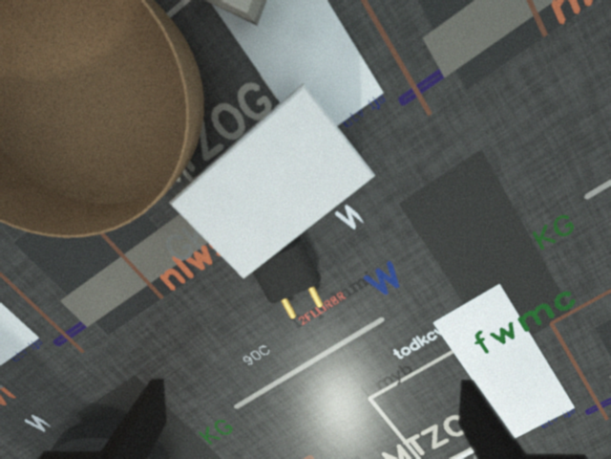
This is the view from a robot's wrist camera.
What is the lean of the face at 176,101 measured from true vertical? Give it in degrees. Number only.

90

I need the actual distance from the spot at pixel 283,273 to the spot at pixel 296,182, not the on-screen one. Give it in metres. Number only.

0.069

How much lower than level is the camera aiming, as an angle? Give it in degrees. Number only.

70

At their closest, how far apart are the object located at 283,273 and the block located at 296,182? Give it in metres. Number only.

0.005

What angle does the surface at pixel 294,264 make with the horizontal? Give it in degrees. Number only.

1

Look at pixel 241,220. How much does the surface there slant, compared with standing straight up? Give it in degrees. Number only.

90

